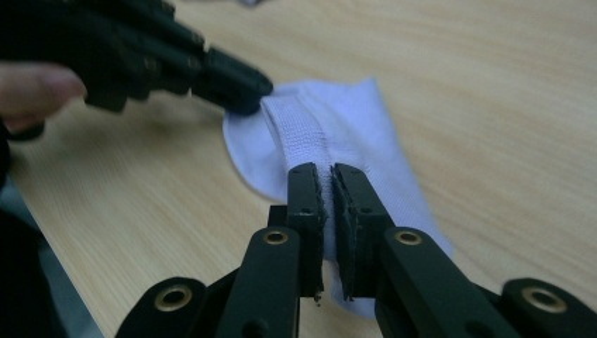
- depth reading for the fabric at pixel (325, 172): 4.1 inches
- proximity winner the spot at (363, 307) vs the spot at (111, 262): the spot at (363, 307)
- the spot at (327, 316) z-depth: 4.6 inches
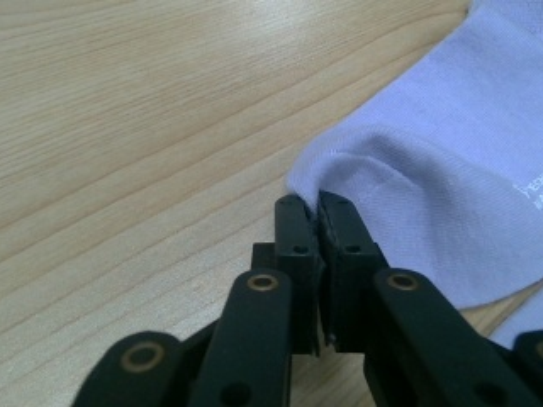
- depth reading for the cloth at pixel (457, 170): 4.0 inches
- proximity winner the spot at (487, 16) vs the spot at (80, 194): the spot at (80, 194)
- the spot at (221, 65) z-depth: 5.7 inches
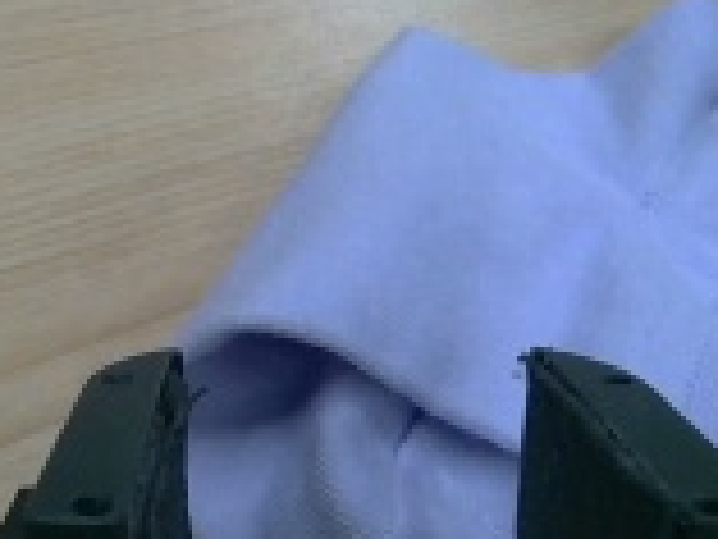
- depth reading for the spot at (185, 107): 6.9 inches
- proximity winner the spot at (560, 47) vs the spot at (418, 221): the spot at (418, 221)
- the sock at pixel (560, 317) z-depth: 5.6 inches
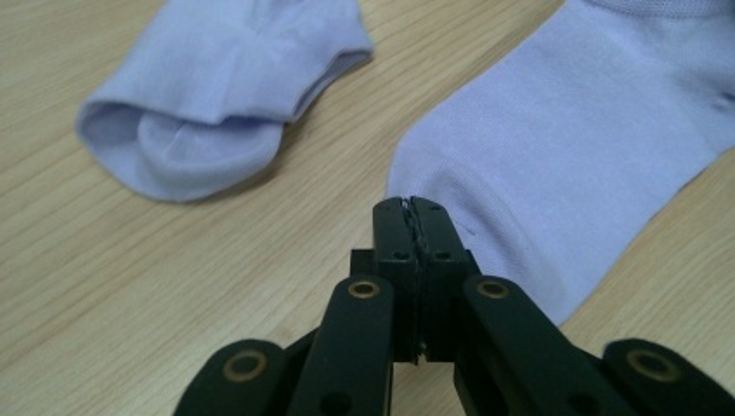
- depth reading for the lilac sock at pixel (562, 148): 4.7 inches
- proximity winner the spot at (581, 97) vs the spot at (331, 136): the spot at (581, 97)
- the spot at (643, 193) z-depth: 4.9 inches
